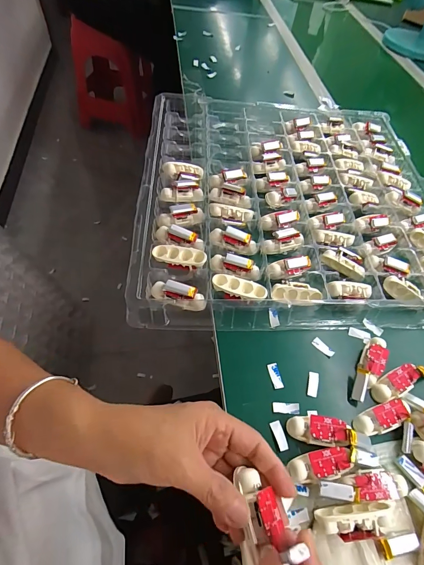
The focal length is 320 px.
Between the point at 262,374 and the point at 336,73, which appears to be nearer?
the point at 262,374

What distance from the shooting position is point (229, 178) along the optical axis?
498 mm

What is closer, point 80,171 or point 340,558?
point 340,558

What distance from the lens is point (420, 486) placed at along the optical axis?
276 mm

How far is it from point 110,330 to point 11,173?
911 mm

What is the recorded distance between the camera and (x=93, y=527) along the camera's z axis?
345mm

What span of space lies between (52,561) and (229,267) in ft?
1.077

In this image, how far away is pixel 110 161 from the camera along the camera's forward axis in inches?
69.33

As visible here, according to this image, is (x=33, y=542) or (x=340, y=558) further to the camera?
(x=33, y=542)

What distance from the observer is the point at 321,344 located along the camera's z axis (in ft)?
1.191

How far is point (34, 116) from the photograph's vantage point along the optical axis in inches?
66.68

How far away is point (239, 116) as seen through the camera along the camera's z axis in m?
0.608

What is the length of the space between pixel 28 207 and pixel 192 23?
3.289 feet

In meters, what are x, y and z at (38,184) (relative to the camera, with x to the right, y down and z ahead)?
(-0.749, -0.430, 1.531)

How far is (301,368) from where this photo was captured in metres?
0.348

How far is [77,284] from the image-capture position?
4.075 ft

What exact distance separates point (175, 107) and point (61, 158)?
4.404ft

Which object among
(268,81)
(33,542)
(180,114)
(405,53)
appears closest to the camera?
(33,542)

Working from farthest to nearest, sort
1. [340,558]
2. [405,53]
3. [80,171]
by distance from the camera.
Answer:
[80,171] → [405,53] → [340,558]

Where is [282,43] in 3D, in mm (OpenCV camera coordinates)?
(256, -835, 1124)

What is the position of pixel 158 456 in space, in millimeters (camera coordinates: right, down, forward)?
(-33, 114, 214)

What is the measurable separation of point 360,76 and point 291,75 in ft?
1.505

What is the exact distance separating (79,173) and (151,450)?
1.790 metres
